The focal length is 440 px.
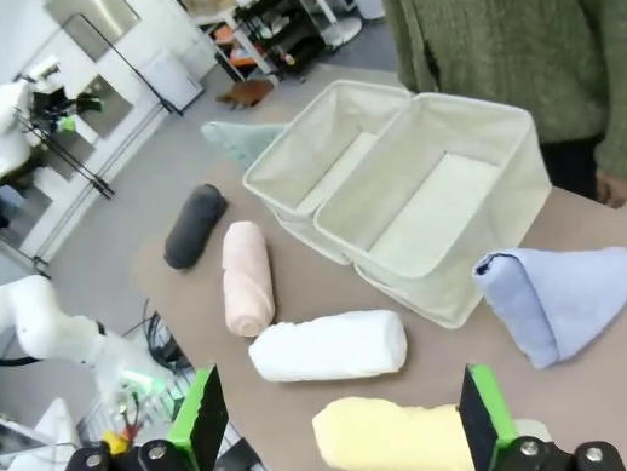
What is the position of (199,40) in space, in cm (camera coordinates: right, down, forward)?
(-117.6, -199.1, 408.0)

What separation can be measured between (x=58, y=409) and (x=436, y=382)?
1.122 m

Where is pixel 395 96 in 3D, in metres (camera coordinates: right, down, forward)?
(0.139, -0.241, 0.722)

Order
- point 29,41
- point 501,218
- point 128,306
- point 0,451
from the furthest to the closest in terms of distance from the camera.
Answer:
point 29,41 > point 128,306 > point 0,451 > point 501,218

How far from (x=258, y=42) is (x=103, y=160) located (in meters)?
2.137

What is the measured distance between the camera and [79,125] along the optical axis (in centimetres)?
383.5

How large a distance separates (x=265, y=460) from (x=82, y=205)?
430.3 cm

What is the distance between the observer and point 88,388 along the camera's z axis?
250.2 centimetres

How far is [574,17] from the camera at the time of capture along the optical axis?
0.460 metres

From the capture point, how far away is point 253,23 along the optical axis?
9.703 feet

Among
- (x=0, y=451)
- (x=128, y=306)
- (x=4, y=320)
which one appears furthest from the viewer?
(x=128, y=306)

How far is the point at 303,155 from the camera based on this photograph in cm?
83.8

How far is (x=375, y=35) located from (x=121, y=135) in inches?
105.78

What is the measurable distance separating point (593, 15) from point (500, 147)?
252 mm

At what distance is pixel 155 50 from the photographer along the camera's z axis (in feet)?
12.744

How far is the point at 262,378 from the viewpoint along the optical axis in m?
0.688

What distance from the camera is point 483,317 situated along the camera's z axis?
54.9 cm

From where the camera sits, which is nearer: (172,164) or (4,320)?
(4,320)

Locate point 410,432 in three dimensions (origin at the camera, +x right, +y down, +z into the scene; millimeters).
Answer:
(106, 217, 442)

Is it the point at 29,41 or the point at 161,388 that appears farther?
the point at 29,41

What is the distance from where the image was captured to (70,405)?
8.251ft

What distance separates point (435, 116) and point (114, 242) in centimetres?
324.0

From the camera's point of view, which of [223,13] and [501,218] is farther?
[223,13]
